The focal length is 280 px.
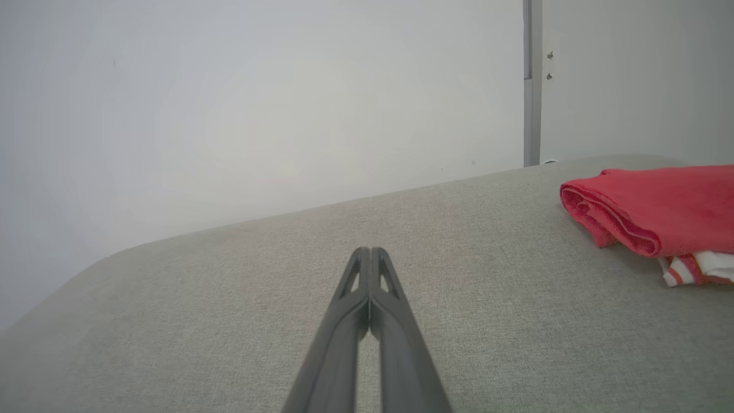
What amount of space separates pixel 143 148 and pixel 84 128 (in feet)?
0.467

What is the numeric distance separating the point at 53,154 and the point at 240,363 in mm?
835

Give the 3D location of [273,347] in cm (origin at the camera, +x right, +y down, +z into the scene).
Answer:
(-8.0, 12.1, 23.8)

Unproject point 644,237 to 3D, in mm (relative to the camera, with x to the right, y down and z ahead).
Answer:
(192, 22, 189)

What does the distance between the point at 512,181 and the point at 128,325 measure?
512 millimetres

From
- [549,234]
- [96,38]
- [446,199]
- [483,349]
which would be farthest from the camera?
[96,38]

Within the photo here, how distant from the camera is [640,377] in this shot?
0.152 meters

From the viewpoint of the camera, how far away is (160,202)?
703mm

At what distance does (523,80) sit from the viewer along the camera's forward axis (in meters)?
0.531

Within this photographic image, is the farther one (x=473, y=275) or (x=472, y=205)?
(x=472, y=205)

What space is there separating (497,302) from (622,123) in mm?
625

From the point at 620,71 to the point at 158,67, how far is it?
3.006ft

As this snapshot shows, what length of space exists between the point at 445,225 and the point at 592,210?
5.29 inches

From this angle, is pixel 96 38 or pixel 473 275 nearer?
pixel 473 275

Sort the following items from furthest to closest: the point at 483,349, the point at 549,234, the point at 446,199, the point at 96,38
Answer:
the point at 96,38
the point at 446,199
the point at 549,234
the point at 483,349

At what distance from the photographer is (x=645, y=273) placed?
20.4 centimetres

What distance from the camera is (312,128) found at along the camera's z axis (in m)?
0.594

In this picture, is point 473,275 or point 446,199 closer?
point 473,275

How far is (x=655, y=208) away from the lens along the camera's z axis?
8.24 inches

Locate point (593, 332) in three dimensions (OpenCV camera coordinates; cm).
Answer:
(14.9, 8.3, 18.0)

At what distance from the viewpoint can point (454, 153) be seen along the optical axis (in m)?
0.599

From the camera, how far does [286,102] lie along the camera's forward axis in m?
0.571

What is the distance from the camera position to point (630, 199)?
0.223 metres
